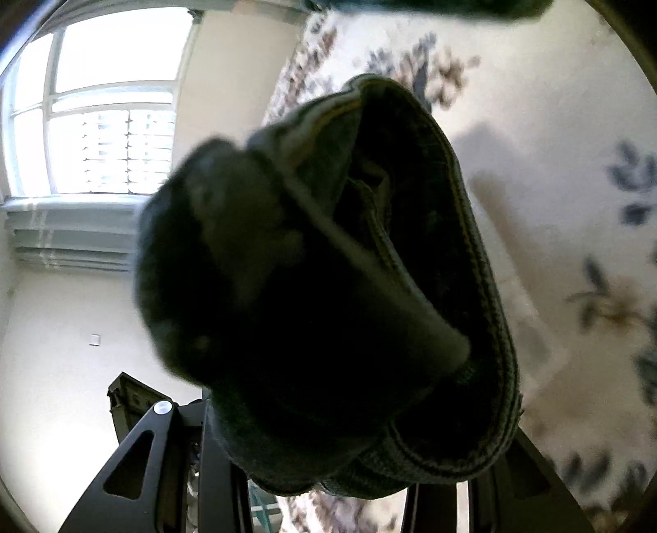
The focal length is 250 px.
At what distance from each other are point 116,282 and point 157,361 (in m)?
0.711

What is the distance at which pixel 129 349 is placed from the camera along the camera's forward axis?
3.905 ft

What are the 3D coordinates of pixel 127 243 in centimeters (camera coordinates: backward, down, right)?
(-126.7, -21.4, -135.4)

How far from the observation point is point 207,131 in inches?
42.29

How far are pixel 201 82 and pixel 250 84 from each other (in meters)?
0.257

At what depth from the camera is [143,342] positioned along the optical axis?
1.287 meters

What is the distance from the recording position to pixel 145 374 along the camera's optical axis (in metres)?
1.173

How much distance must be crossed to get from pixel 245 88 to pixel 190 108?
0.991 ft

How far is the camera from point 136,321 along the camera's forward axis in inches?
52.65

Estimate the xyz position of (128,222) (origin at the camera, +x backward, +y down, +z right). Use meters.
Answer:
(-1.182, -0.336, -1.269)

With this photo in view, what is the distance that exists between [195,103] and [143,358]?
152.7 centimetres

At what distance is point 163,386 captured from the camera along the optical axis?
1189 mm

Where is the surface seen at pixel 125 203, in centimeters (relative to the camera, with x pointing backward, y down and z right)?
(-111.0, -43.5, -124.6)

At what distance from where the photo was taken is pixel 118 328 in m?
1.218

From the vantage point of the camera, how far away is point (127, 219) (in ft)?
3.846

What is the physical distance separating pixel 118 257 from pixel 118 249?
62 millimetres

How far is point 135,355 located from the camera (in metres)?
1.198
